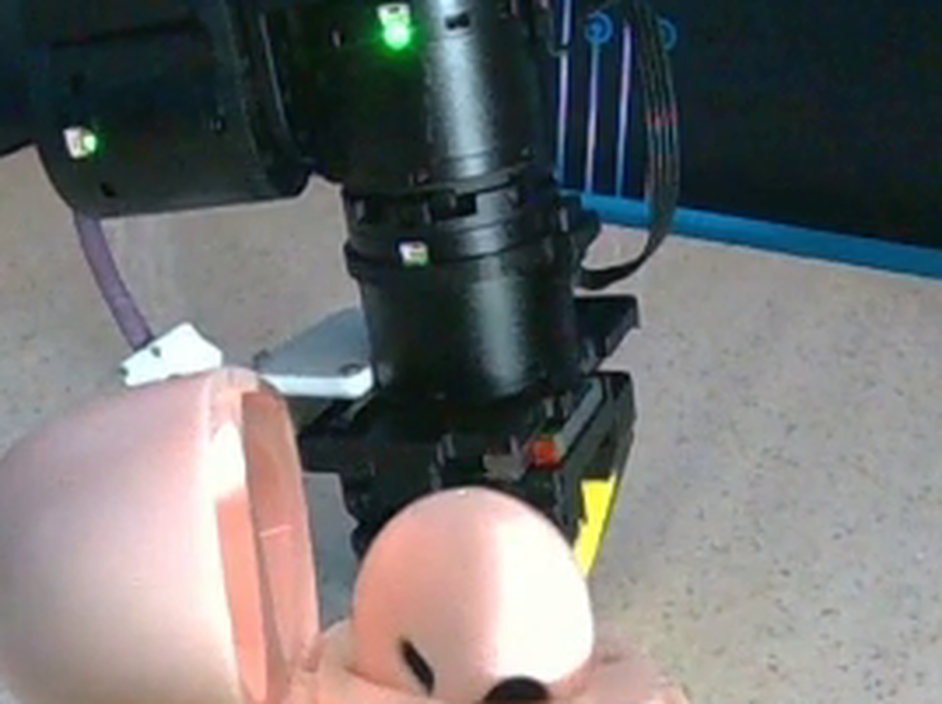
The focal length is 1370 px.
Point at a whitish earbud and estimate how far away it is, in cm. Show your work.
Location: (474, 614)
Edge pixels: (360, 568), (591, 626)
Apparent span = √((591 − 360)² + (626 − 568)²) = 238 px
Actual span ≈ 1.2 cm
Distance from the camera = focal length × actual span / apparent span = 1370 × 1.2 / 238 = 6.9 cm
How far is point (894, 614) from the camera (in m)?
0.432
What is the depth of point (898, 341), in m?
0.605
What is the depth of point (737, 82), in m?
0.735
